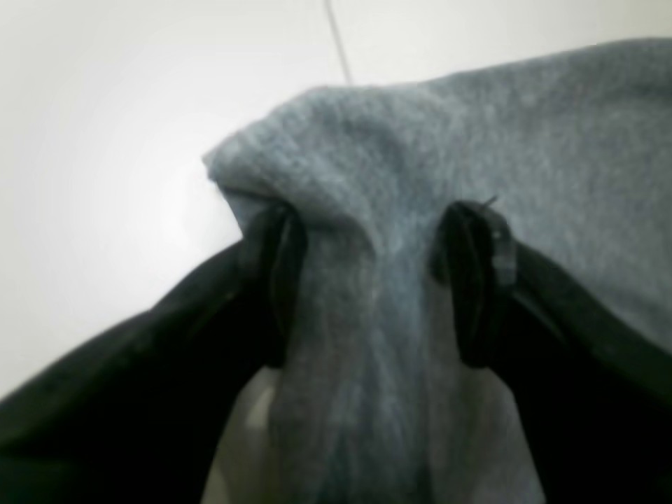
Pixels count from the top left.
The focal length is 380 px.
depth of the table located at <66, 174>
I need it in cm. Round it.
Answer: Relative to the camera, the table located at <66, 174> sits at a depth of 11 cm.
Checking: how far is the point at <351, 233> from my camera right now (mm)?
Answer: From where the picture was taken, the point at <351, 233> is about 106 mm away.
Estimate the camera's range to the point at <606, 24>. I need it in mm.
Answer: The z-distance from the camera to the point at <606, 24> is 134 mm.
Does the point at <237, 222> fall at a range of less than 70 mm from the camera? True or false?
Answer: False.
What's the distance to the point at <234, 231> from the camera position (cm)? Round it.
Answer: The point at <234, 231> appears at a camera distance of 11 cm.
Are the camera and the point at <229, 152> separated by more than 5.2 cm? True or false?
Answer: True.
